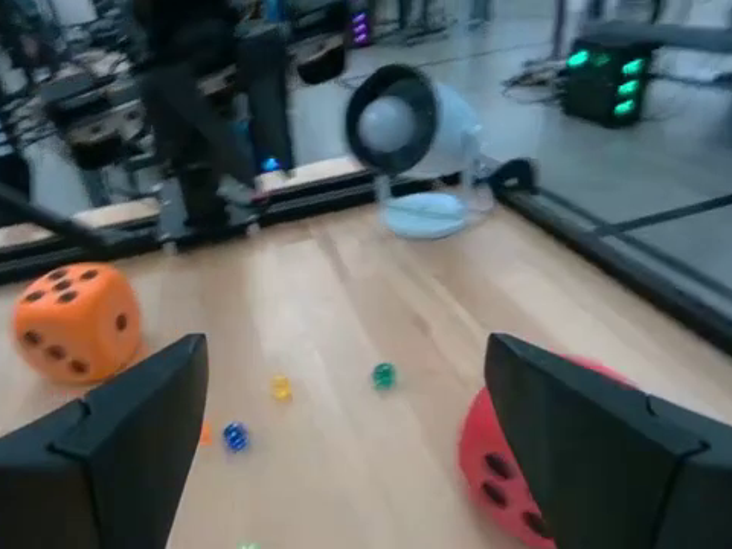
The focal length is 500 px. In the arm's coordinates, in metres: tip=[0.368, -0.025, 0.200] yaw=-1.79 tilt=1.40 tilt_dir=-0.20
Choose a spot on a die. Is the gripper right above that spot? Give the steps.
Die: at (77, 310)
Spot straight below the gripper: below the image
Error right in the image ≈ -0.215 m
Error up in the image ≈ 0.243 m
Image right, in the arm's axes = (cos(yaw), sin(yaw)) = (cos(-1.79), sin(-1.79)) = (-0.217, -0.976)
Image up, in the arm's axes = (-sin(yaw), cos(yaw)) = (0.976, -0.217)
Move = error right × image right + error up × image up = -0.215 × (-0.217, -0.976) + 0.243 × (0.976, -0.217) = (0.284, 0.157) m
Goal = tip + move = (0.368, -0.025) + (0.284, 0.157) = (0.652, 0.132) m
Distance to move = √(0.284² + 0.157²) = 0.325 m
Lined up (within 0.02 m)? 0.325 ≥ 0.02, so no
